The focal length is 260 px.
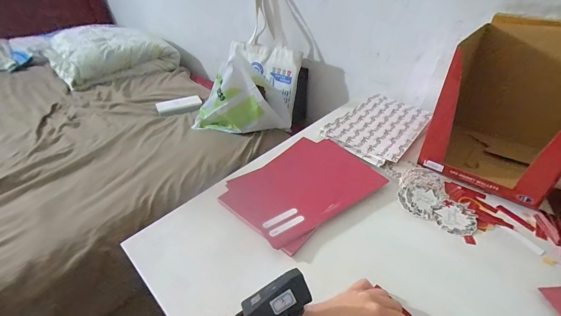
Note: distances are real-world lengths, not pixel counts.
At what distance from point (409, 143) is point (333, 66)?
0.43 m

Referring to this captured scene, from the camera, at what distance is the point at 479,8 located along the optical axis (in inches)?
22.90

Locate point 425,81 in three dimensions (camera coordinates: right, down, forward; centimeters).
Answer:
(39.6, -21.0, 72.3)

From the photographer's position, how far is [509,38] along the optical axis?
1.767 ft

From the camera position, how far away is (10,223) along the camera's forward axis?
0.60 meters

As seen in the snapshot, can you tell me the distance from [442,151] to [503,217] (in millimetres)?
145

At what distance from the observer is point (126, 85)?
3.911ft

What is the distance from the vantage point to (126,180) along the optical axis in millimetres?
709

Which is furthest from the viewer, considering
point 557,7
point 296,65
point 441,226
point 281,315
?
point 296,65

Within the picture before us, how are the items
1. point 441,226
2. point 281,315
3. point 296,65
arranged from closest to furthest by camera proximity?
point 281,315 < point 441,226 < point 296,65

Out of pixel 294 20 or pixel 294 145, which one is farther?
pixel 294 20

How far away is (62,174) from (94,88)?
621mm

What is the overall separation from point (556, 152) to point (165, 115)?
107.4 centimetres

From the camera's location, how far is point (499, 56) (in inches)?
21.94

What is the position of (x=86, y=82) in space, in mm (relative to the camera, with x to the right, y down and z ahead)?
(-918, -359, 1250)

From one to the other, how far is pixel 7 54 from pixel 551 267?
2133mm

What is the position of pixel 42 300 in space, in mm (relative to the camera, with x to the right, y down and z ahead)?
(-455, 272, 506)

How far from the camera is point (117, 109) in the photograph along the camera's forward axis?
3.253 feet

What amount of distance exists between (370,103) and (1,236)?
3.043ft

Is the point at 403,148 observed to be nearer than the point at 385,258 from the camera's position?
No

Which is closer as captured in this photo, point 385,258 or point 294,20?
point 385,258

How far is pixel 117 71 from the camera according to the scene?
4.288 ft

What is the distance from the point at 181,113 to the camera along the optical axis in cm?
104.6
